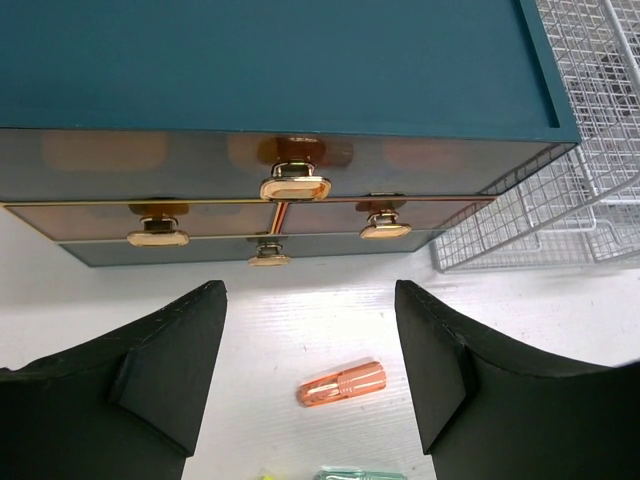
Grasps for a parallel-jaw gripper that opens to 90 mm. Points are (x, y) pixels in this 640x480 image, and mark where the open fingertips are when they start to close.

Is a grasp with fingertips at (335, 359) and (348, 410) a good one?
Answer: Yes

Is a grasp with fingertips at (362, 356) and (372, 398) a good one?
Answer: Yes

